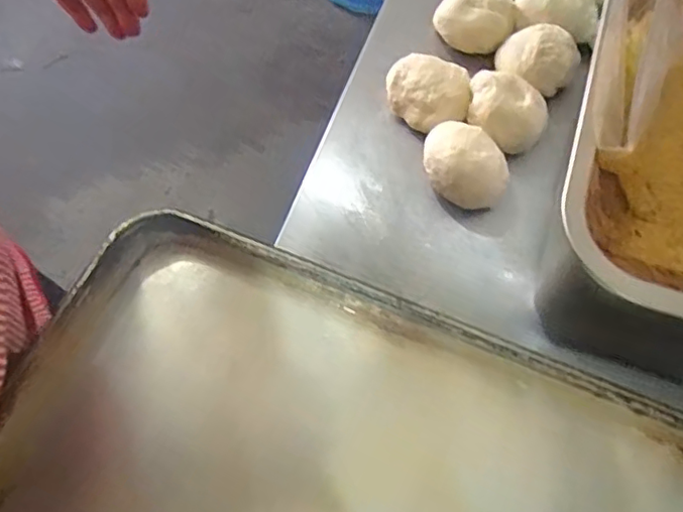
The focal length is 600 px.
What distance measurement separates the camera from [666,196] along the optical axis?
1.409 feet

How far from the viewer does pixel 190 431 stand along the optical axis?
15.60 inches

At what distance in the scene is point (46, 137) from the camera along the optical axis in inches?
56.40

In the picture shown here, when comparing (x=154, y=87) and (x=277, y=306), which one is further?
(x=154, y=87)

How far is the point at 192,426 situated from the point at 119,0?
0.334m

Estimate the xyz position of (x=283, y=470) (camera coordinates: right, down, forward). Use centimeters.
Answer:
(-3.6, 13.6, 38.4)

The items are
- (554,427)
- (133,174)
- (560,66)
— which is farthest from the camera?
(133,174)

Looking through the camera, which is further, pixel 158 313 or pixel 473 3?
pixel 473 3

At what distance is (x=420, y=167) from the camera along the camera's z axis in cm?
52.2

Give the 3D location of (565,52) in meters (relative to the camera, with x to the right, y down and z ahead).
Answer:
(0.195, -0.177, 0.521)

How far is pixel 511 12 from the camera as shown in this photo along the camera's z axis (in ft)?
1.805

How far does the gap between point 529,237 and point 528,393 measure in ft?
0.467

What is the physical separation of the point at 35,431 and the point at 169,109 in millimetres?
1273

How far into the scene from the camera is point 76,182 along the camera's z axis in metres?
1.400

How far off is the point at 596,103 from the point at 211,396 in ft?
0.992

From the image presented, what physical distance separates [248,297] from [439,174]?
0.181 m

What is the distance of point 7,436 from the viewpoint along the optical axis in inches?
15.13

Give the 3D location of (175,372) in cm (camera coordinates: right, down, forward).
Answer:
(-11.2, 7.9, 41.2)

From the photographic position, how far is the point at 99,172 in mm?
1427

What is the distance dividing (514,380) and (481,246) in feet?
0.441

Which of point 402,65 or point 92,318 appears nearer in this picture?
point 92,318

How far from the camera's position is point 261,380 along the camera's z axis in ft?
1.329

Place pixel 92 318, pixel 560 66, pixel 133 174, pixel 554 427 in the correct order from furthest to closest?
pixel 133 174, pixel 560 66, pixel 92 318, pixel 554 427
